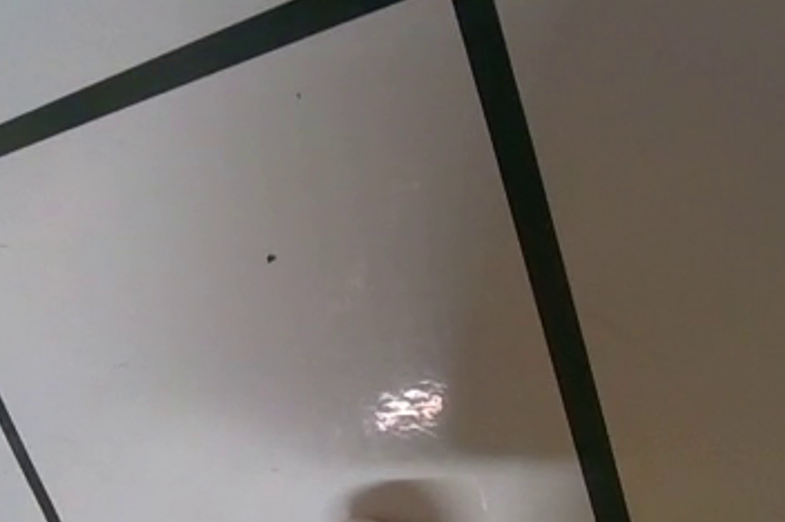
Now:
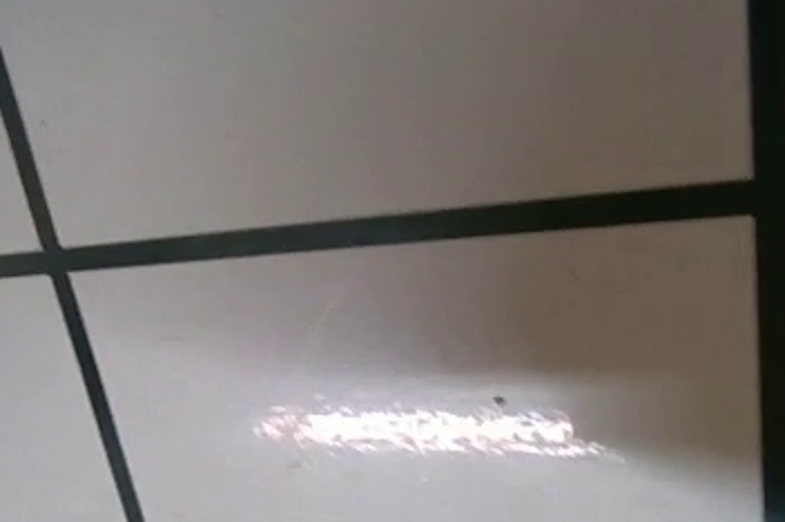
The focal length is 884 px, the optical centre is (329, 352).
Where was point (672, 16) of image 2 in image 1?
out of view
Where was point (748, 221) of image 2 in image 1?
out of view
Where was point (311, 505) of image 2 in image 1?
[146, 406]
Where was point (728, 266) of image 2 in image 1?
[438, 52]
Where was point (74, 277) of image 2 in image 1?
out of view
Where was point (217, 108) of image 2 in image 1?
out of view
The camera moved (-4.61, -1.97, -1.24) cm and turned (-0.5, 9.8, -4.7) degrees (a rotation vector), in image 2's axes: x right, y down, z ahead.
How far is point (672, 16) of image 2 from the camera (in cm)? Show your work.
In image 1: out of view, so can't triangulate
Depth by eye ≈ 9.0 cm
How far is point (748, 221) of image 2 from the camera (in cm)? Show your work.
In image 1: out of view, so can't triangulate
Depth by eye ≈ 9.5 cm
